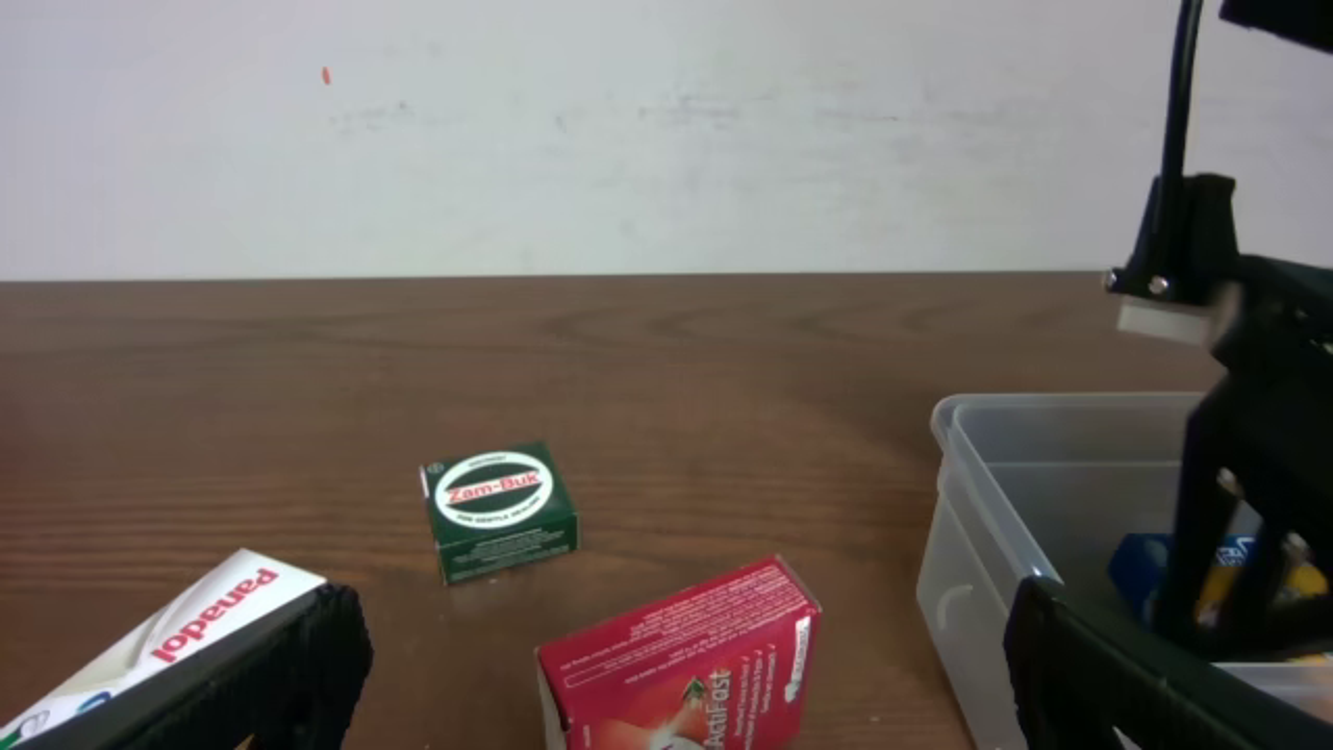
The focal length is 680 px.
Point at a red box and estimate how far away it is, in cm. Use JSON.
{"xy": [677, 678], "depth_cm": 19.5}
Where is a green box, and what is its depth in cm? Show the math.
Position in the image: (502, 513)
Edges: (432, 525), (566, 494)
Apparent size = √((566 − 432)² + (525 − 494)²) = 138 px
Real size ≈ 6.2 cm
Depth = focal length × real size / apparent size = 680 × 6.2 / 138 = 30.6 cm
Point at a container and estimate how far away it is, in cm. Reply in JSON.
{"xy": [1063, 461], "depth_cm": 28.5}
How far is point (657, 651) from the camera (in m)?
0.199
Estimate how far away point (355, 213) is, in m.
0.571
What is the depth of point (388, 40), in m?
0.508
